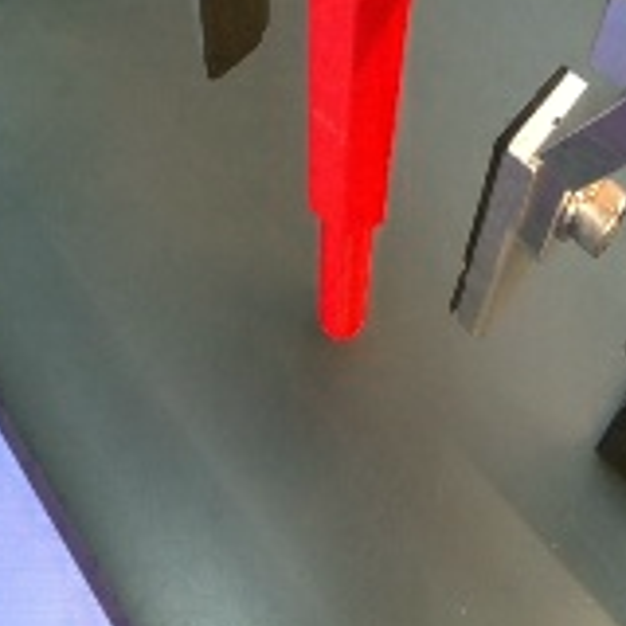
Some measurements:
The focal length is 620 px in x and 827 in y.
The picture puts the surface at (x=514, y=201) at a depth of 10.8 centimetres.
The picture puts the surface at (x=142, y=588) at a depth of 16.2 centimetres.
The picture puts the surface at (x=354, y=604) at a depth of 16.2 centimetres.
